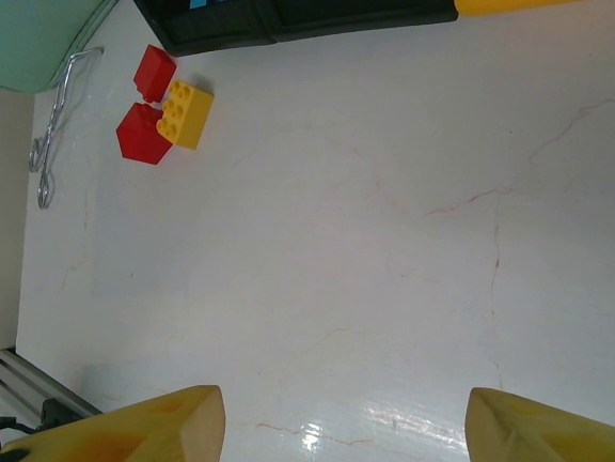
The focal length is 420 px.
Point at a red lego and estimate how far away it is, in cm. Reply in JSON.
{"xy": [141, 143], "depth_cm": 36.0}
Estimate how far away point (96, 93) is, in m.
0.475
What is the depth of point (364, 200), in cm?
24.7
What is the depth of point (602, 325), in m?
0.173
